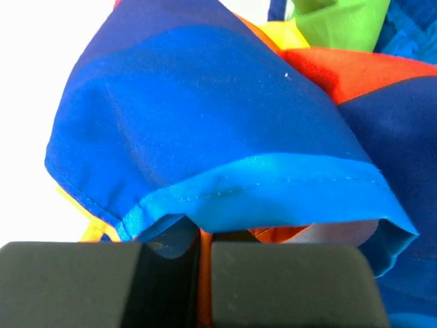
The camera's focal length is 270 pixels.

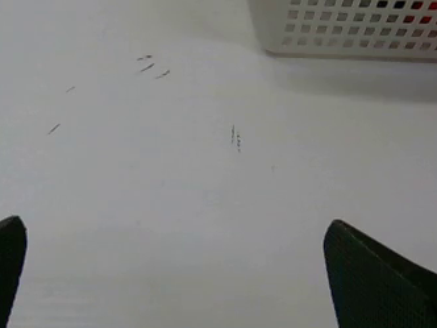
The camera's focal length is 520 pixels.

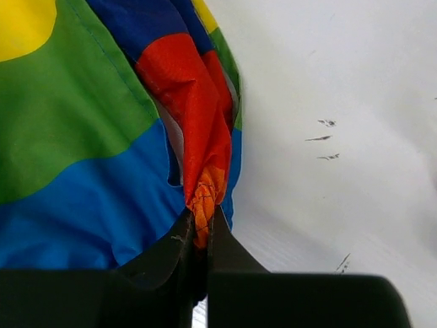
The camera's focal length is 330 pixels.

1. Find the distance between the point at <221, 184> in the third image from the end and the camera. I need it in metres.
0.088
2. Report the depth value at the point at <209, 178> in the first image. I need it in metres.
0.089
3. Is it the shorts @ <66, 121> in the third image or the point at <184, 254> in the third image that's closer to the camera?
point at <184, 254> in the third image
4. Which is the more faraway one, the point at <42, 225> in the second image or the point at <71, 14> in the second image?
point at <71, 14> in the second image
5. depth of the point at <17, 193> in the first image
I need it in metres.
0.277
